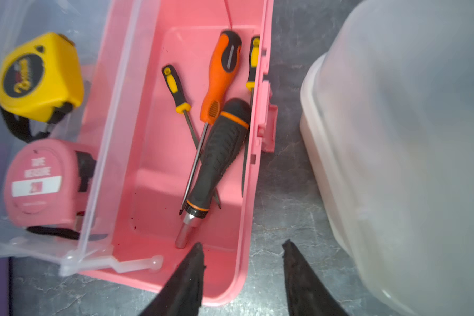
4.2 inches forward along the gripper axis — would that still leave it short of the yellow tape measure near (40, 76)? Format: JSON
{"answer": false}
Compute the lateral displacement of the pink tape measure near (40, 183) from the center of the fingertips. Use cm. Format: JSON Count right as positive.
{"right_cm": -13.2}
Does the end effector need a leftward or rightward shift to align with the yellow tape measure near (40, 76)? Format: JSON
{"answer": "left"}
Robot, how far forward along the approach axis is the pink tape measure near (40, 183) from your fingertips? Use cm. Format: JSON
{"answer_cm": 3.2}
